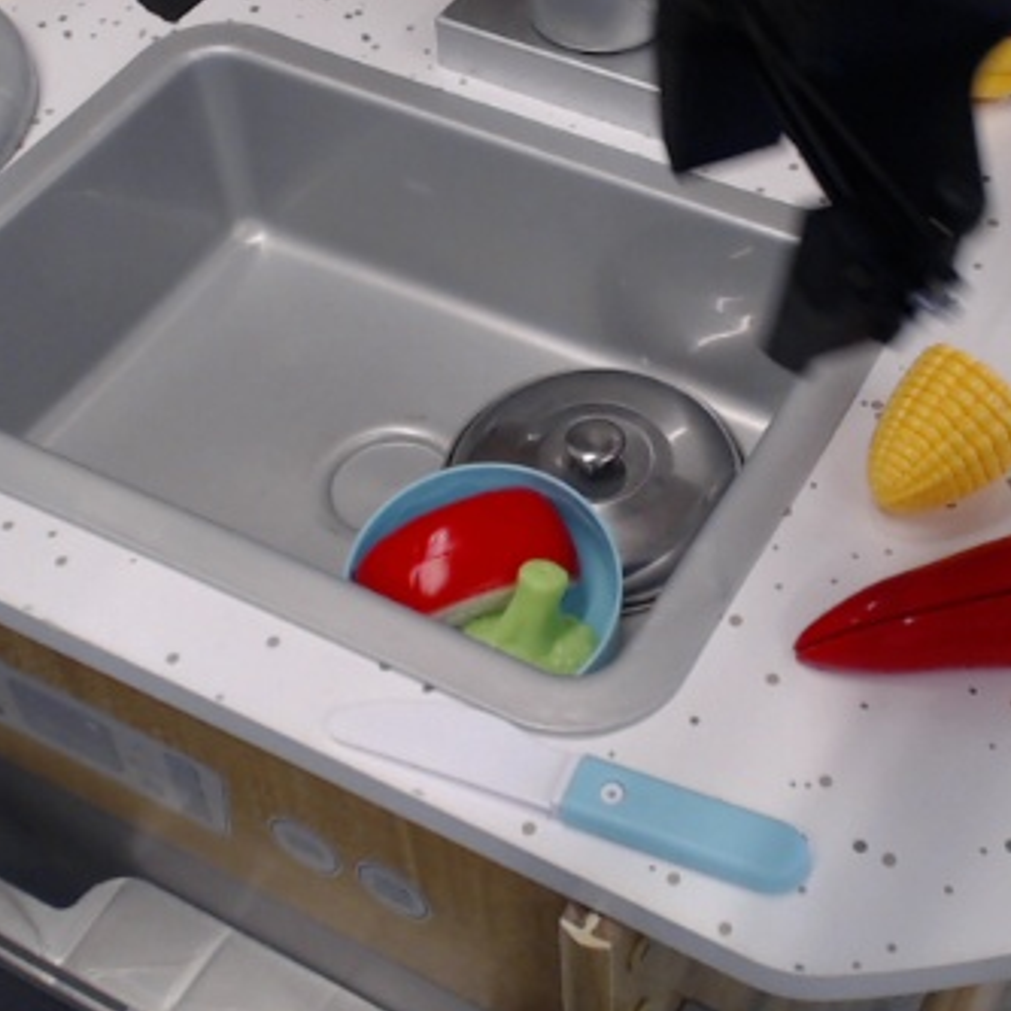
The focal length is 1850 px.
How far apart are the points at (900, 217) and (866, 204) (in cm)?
0.7
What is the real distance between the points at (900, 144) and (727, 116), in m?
0.08
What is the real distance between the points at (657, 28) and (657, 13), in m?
0.003
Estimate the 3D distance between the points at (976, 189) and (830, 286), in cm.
3.4
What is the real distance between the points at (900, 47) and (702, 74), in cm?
5.9
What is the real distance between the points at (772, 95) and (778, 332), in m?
0.04
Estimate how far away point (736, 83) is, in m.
0.37
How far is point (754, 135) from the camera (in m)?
0.39
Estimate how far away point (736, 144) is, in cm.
39.0
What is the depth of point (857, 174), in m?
0.33
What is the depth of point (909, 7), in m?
0.31
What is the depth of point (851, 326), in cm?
35.5
